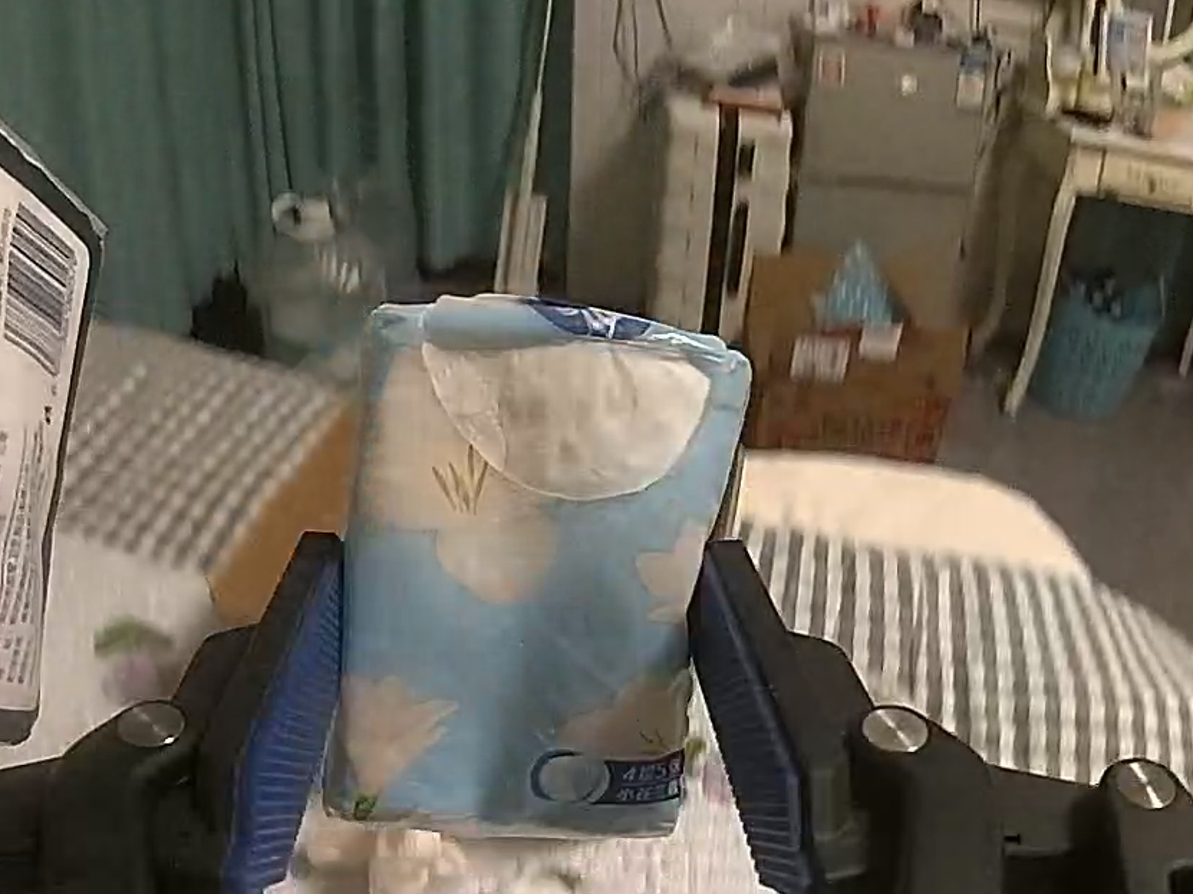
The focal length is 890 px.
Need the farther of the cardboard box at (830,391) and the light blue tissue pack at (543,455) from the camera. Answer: Of the two, the cardboard box at (830,391) and the light blue tissue pack at (543,455), the farther is the cardboard box.
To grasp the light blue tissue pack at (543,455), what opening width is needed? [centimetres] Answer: The light blue tissue pack at (543,455) is approximately 4.2 centimetres in width.
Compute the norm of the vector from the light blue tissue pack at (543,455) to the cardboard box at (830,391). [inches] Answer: The cardboard box at (830,391) lies at a distance from the light blue tissue pack at (543,455) of about 61.1 inches.
